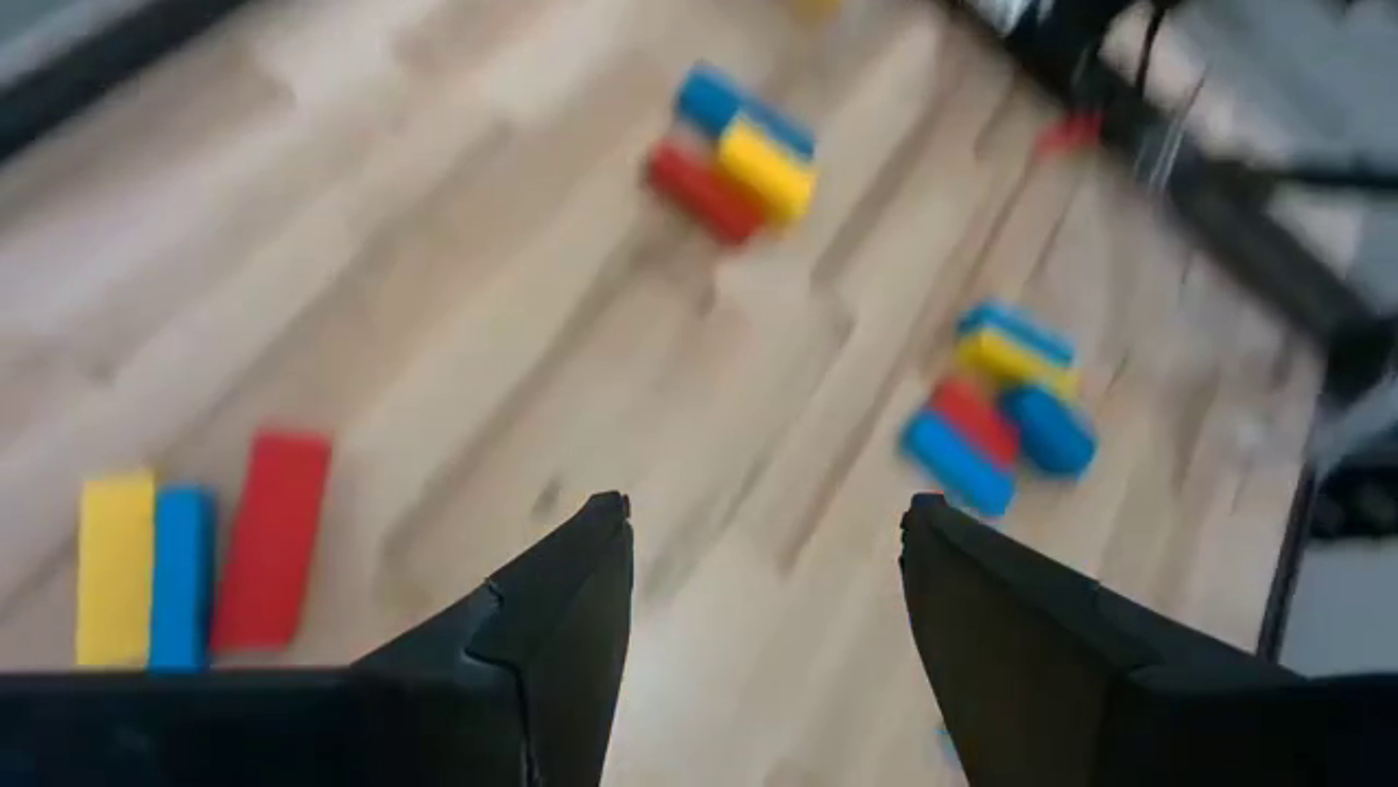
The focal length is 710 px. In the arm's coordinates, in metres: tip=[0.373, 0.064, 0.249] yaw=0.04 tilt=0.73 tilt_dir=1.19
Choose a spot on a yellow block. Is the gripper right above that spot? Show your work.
Yellow block: pixel (119, 495)
Where the gripper would land: (547, 592)
Offset right in the image ≈ -0.173 m
Offset up in the image ≈ 0.034 m
Image right, in the arm's axes = (cos(yaw), sin(yaw)) = (cos(0.04), sin(0.04)) = (0.999, 0.040)
Image up, in the arm's axes = (-sin(yaw), cos(yaw)) = (-0.040, 0.999)
Move = offset right × image right + offset up × image up = -0.173 × (0.999, 0.040) + 0.034 × (-0.040, 0.999) = (-0.174, 0.027) m
New position = tip + move = (0.373, 0.064) + (-0.174, 0.027) = (0.199, 0.091) m
Length of the move = √((-0.174)² + 0.027²) = 0.176 m
Lined up (within 0.02 m)? 0.176 ≥ 0.02, so no
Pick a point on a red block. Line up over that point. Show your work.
Red block: pixel (289, 466)
Where the gripper would land: (547, 592)
Offset right in the image ≈ -0.115 m
Offset up in the image ≈ 0.051 m
Image right, in the arm's axes = (cos(yaw), sin(yaw)) = (cos(0.04), sin(0.04)) = (0.999, 0.040)
Image up, in the arm's axes = (-sin(yaw), cos(yaw)) = (-0.040, 0.999)
Move = offset right × image right + offset up × image up = -0.115 × (0.999, 0.040) + 0.051 × (-0.040, 0.999) = (-0.117, 0.046) m
New position = tip + move = (0.373, 0.064) + (-0.117, 0.046) = (0.256, 0.110) m
Length of the move = √((-0.117)² + 0.046²) = 0.126 m
Lined up to begin with (within 0.02 m)? 0.126 ≥ 0.02, so no
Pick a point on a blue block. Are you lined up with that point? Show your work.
Blue block: pixel (182, 597)
Where the gripper would land: (547, 592)
Offset right in the image ≈ -0.143 m
Offset up in the image ≈ -0.005 m
Image right, in the arm's axes = (cos(yaw), sin(yaw)) = (cos(0.04), sin(0.04)) = (0.999, 0.040)
Image up, in the arm's axes = (-sin(yaw), cos(yaw)) = (-0.040, 0.999)
Move = offset right × image right + offset up × image up = -0.143 × (0.999, 0.040) + (-0.005) × (-0.040, 0.999) = (-0.143, -0.011) m
New position = tip + move = (0.373, 0.064) + (-0.143, -0.011) = (0.230, 0.053) m
Length of the move = √((-0.143)² + (-0.011)²) = 0.143 m
Lined up (within 0.02 m)? 0.143 ≥ 0.02, so no
